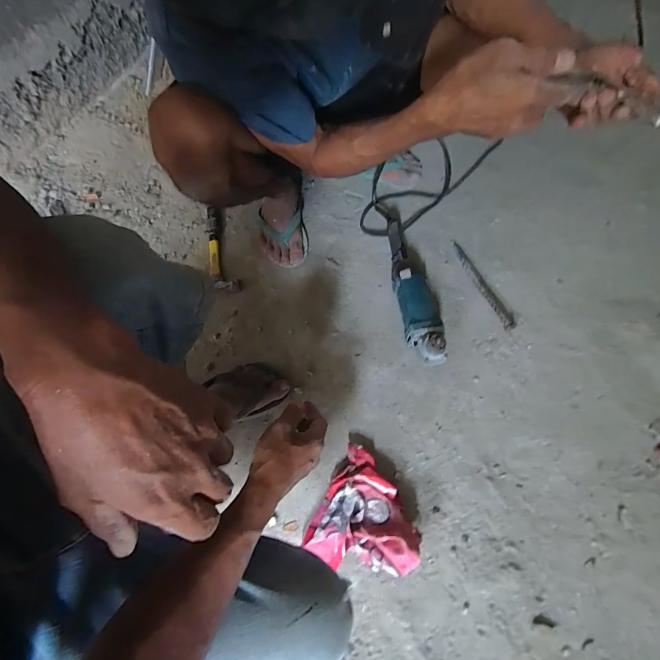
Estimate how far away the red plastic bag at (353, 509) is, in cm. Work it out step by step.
Edge pixels: (364, 447), (364, 563)
Physical size ≈ 19.2 cm
Size in the image = 563 - 447 = 116 px
Focal length ≈ 370 px
Distance = focal length * physical size / size in the image = 370 * 19.2 / 116 = 61.2 cm
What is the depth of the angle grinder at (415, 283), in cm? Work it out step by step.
Edge pixels: (397, 219), (432, 363)
Physical size ≈ 29.3 cm
Size in the image = sqrt((432 - 397)^2 + (363 - 219)^2) = 148 px
Distance = focal length * physical size / size in the image = 370 * 29.3 / 148 = 73.2 cm
